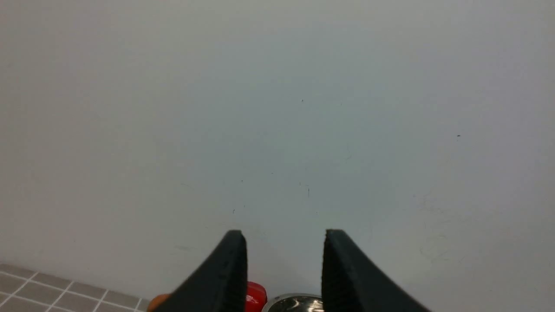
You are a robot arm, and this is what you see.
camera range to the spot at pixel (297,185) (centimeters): 58
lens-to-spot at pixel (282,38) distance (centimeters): 52
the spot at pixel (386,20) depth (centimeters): 52
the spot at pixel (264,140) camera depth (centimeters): 56
